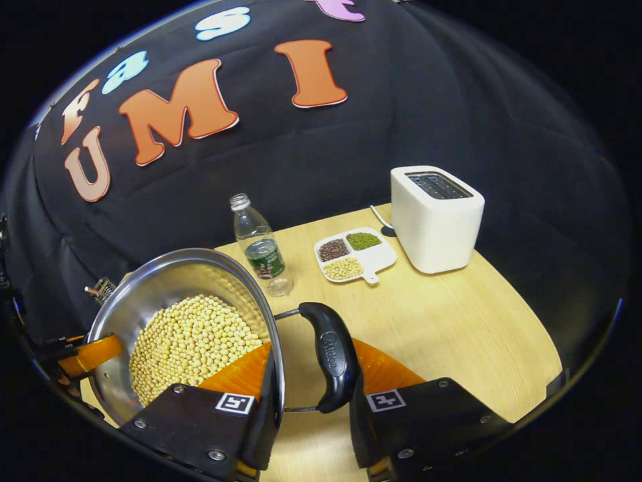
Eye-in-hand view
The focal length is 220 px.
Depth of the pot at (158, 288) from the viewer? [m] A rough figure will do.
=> about 0.20 m
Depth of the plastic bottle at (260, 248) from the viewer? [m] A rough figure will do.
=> about 0.32 m
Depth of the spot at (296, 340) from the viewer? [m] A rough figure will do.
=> about 0.29 m
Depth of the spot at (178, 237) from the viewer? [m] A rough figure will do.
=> about 0.59 m
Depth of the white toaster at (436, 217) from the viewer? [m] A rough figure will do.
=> about 0.28 m
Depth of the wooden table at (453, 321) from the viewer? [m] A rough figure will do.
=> about 0.26 m
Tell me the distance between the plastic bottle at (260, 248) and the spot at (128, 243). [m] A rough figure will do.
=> about 0.61 m
